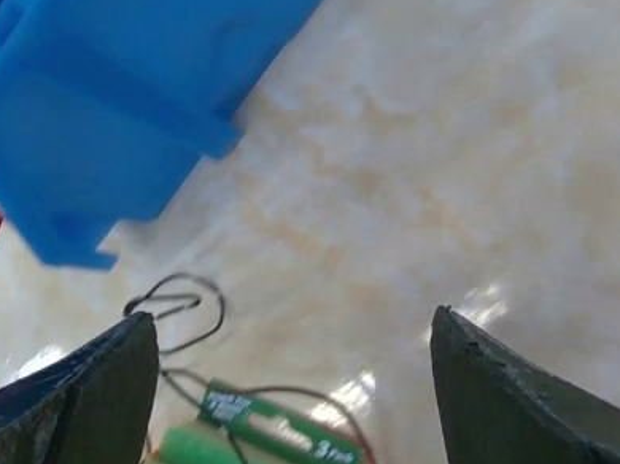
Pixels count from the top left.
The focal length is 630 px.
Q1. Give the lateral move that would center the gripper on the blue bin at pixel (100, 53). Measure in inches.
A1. 2 in left, approximately.

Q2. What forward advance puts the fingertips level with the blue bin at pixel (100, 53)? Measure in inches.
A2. About 3 in.

